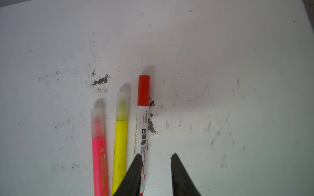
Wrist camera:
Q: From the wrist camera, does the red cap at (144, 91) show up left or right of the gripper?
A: left
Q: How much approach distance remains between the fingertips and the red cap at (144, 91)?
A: approximately 7.4 cm
